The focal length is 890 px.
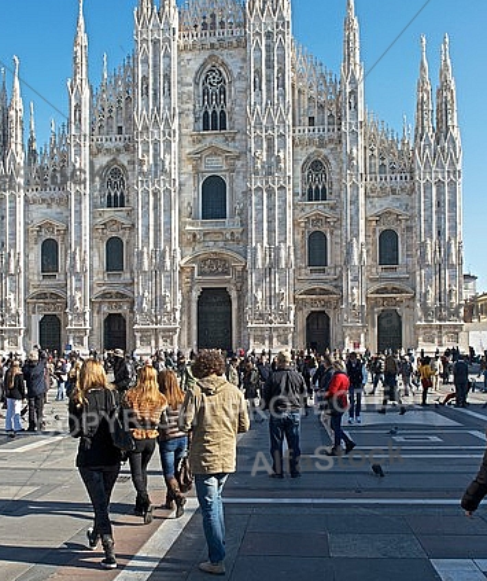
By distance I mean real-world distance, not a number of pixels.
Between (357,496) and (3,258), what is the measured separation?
41.0m

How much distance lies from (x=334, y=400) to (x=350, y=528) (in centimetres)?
562

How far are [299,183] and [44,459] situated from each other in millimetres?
34783

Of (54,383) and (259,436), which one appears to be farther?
(54,383)

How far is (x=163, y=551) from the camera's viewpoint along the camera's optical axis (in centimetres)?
808

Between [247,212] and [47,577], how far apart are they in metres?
40.5

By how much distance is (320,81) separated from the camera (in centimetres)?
4752

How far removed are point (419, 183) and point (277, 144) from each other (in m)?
7.49

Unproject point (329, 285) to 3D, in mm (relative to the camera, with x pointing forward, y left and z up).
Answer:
(46960, -4520, 297)

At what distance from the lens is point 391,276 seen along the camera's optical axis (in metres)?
46.7

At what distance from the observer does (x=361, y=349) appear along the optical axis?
45278 millimetres

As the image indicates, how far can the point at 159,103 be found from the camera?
4694cm

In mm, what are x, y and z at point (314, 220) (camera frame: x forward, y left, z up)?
(47276, -3772, 3706)

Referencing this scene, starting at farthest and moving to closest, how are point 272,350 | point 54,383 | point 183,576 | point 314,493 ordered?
point 272,350 > point 54,383 > point 314,493 > point 183,576

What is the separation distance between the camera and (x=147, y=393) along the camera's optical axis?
9.43m

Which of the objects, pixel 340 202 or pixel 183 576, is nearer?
pixel 183 576

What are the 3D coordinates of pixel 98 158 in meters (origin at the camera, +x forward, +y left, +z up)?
(48.70, 8.00, 7.24)

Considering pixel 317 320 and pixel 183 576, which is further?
pixel 317 320

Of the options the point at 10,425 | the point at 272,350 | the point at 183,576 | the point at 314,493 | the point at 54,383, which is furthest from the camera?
the point at 272,350

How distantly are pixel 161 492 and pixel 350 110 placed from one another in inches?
1476

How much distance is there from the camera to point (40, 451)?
15.2m

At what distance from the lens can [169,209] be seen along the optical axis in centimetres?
4720

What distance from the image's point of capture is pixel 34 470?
12.9m
